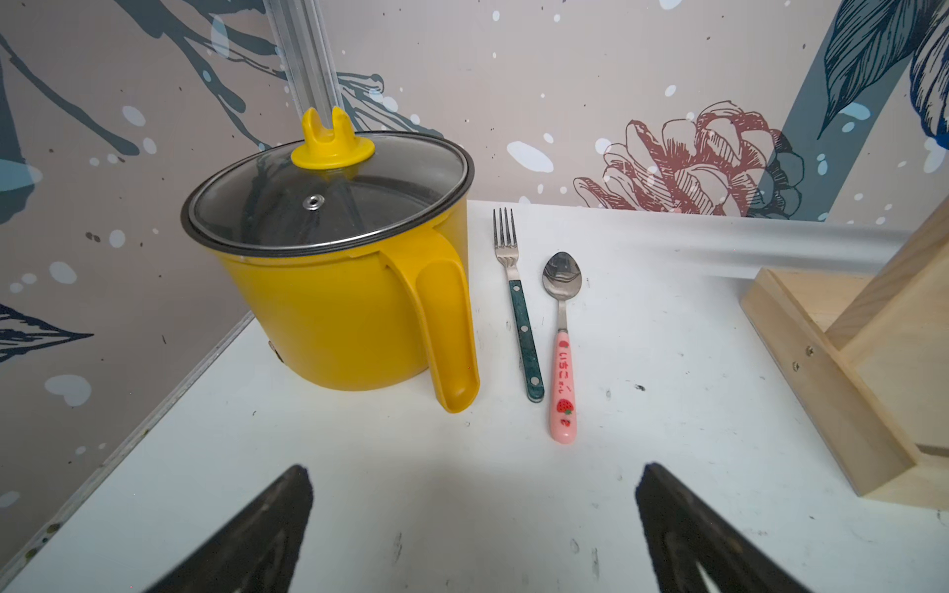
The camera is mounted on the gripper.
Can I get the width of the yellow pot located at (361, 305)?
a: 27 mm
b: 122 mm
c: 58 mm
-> b: 122 mm
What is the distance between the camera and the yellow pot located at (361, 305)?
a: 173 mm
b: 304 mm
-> a: 173 mm
